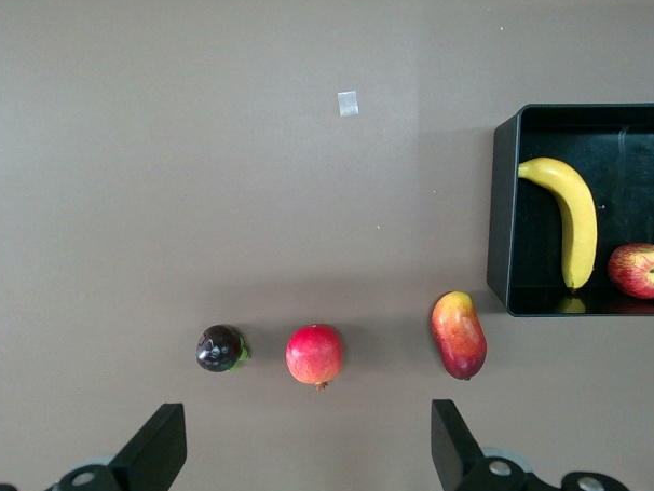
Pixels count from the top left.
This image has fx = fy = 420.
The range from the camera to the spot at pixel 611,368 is 59.0 centimetres.
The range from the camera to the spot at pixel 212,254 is 58.7 centimetres.
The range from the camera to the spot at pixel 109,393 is 62.6 centimetres.
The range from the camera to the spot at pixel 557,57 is 53.1 centimetres.
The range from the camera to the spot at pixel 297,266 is 58.5 centimetres.
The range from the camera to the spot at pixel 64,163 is 57.7 centimetres.
